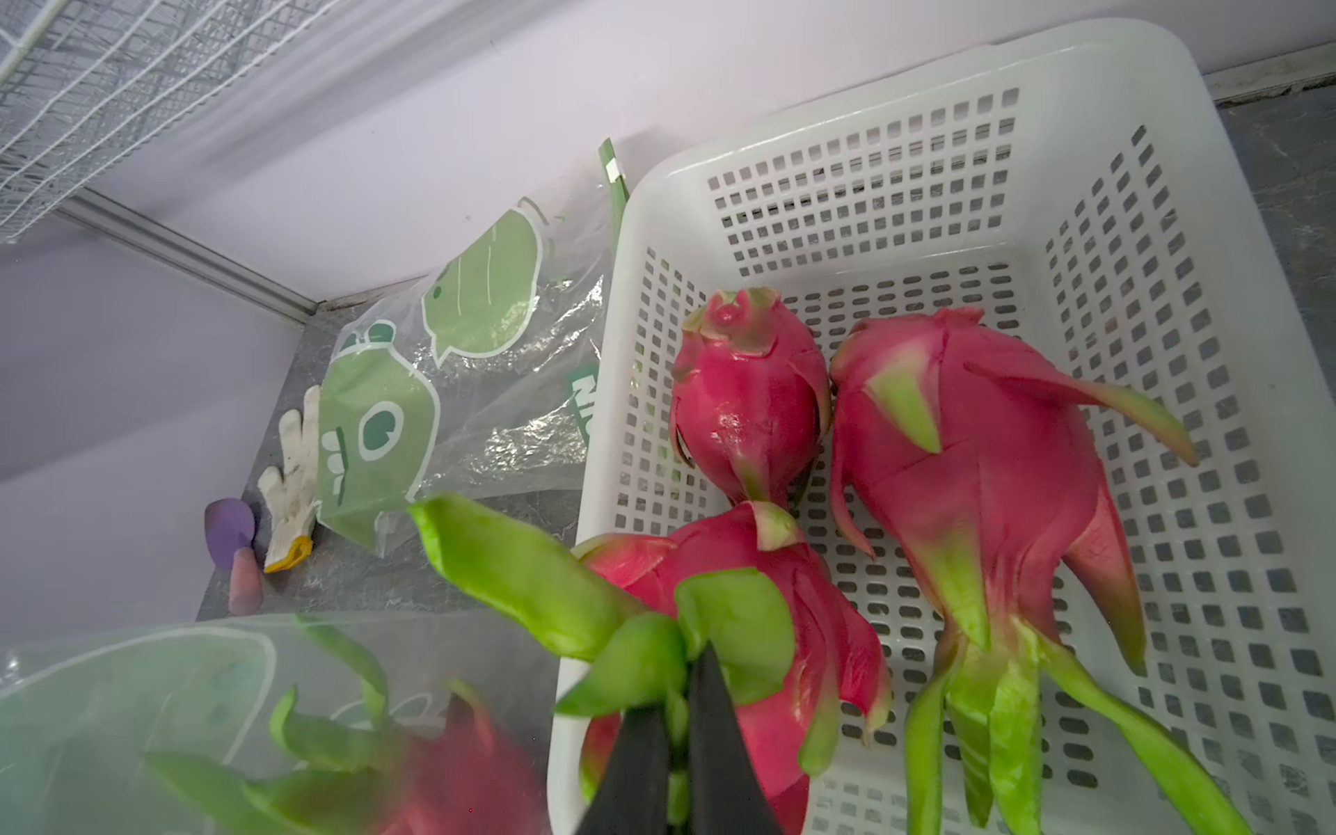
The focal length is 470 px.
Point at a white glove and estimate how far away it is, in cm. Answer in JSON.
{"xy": [285, 488], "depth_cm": 55.0}
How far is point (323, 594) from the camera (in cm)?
46.8
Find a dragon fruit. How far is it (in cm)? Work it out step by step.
Position in the image: (749, 412)
Opposite edges: (674, 390), (830, 401)
Apparent size = sqrt((830 - 674)^2 + (401 - 390)^2) = 156 px
Real size ≈ 7.7 cm
Depth = focal length * real size / apparent size = 470 * 7.7 / 156 = 23.2 cm
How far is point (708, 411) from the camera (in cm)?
22.7
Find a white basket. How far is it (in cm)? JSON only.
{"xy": [1023, 181], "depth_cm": 24.5}
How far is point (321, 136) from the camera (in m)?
0.41
